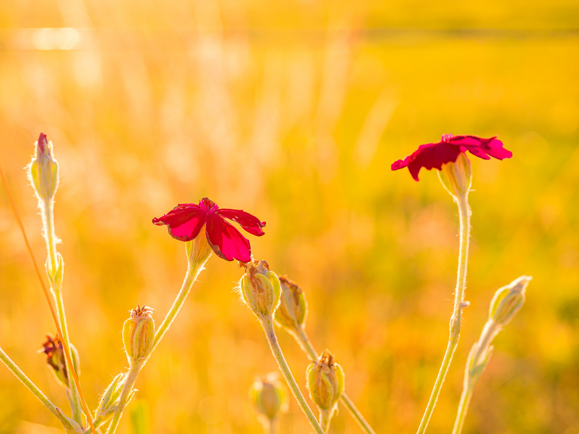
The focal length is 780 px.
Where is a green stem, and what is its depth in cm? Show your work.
Position in the image: (59, 300)
Edge pixels: (45, 201), (80, 423)
Size in the image = sqrt((80 - 45)^2 + (423 - 201)^2) = 225 px
Physical size ≈ 5.7 cm
Distance = focal length * physical size / size in the image = 780 * 5.7 / 225 = 19.8 cm
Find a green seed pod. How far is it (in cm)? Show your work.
Position in the image: (44, 169)
Edge pixels: (41, 132), (46, 200)
Size in the image = sqrt((46 - 41)^2 + (200 - 132)^2) = 68 px
Physical size ≈ 1.8 cm
Distance = focal length * physical size / size in the image = 780 * 1.8 / 68 = 20.6 cm
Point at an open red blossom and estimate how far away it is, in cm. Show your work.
Position in the image: (451, 152)
Edge pixels: (393, 163), (501, 143)
Size in the image = sqrt((501 - 393)^2 + (163 - 143)^2) = 110 px
Physical size ≈ 2.8 cm
Distance = focal length * physical size / size in the image = 780 * 2.8 / 110 = 19.9 cm
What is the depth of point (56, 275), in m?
0.199
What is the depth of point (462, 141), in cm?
20.2
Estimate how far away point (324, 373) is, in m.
0.201
